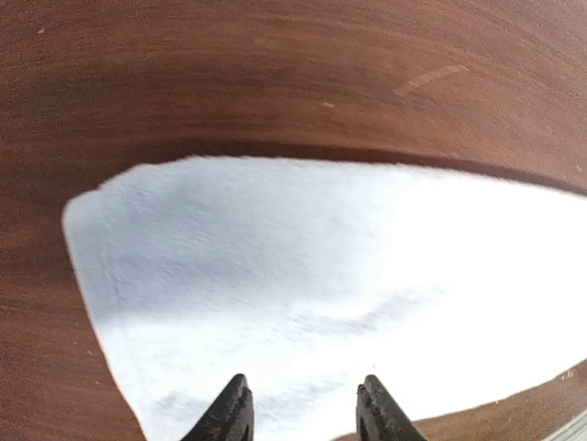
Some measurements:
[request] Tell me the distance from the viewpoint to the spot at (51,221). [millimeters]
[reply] around 118 millimeters
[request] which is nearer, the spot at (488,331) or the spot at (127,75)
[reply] the spot at (127,75)
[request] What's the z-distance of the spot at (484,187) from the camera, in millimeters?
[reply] around 156 millimeters
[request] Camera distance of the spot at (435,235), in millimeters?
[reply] around 152 millimeters
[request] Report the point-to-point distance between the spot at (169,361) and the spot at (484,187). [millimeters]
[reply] around 196 millimeters
